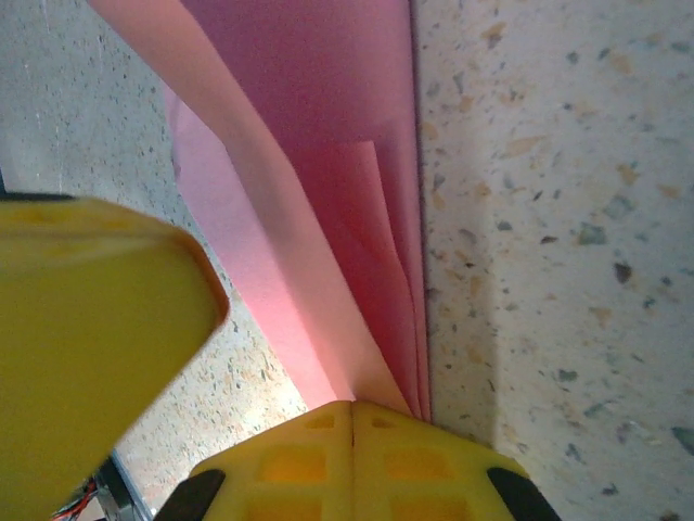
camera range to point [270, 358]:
0.118 metres
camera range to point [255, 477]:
0.063 metres
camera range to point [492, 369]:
0.067 metres
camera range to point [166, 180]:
0.144 metres
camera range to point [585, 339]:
0.056 metres
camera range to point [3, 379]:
0.044 metres
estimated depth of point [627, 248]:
0.050 metres
